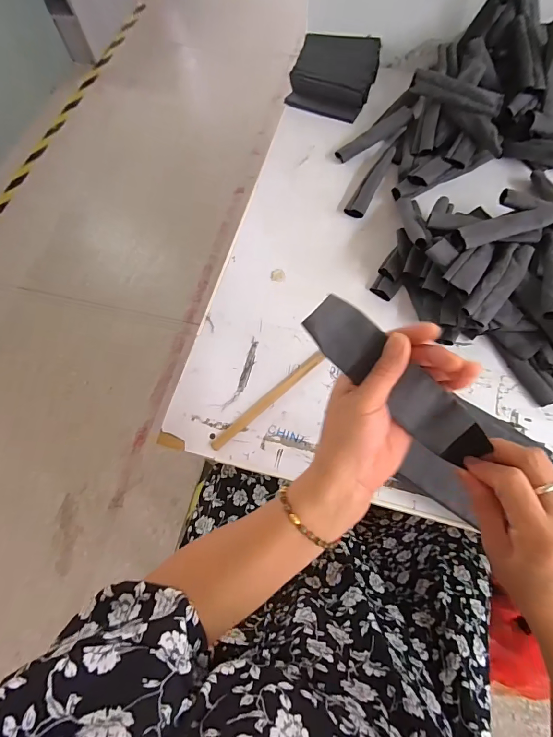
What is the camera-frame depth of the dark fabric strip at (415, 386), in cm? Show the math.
Edges: (314, 309), (478, 458)
Actual size across the line of sight ≈ 17.2 cm
Apparent size = sqrt((478 - 314)^2 + (458 - 309)^2) = 222 px
Focal length ≈ 380 px
Distance = focal length * actual size / apparent size = 380 * 17.2 / 222 = 29.4 cm
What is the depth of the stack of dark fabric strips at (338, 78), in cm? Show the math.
Edges: (344, 36), (322, 116)
Actual size across the line of sight ≈ 16.6 cm
Apparent size = sqrt((344 - 322)^2 + (116 - 36)^2) = 83 px
Distance = focal length * actual size / apparent size = 380 * 16.6 / 83 = 76.0 cm
